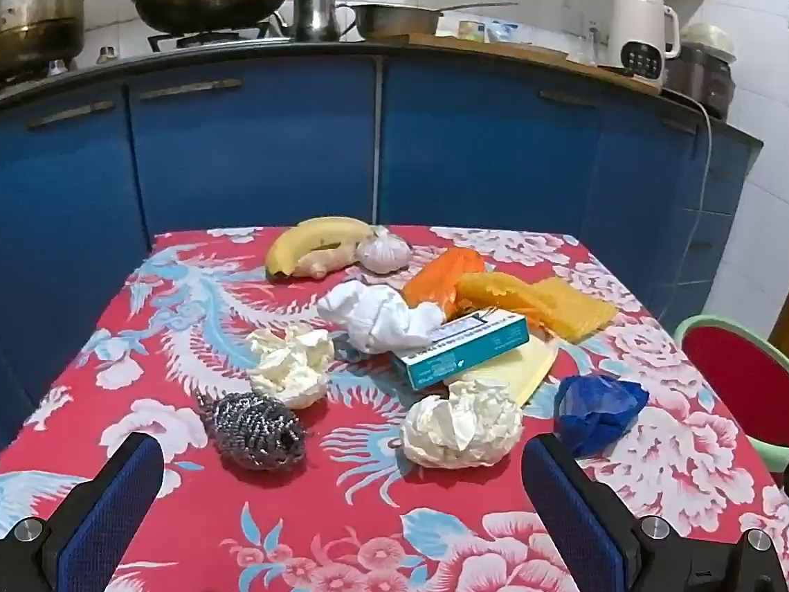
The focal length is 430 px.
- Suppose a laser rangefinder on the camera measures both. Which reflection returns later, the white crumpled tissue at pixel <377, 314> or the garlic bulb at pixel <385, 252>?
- The garlic bulb
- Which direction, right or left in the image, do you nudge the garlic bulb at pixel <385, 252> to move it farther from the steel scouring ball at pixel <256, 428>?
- Right
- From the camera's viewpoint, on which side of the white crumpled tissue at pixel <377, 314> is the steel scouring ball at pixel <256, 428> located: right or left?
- Left
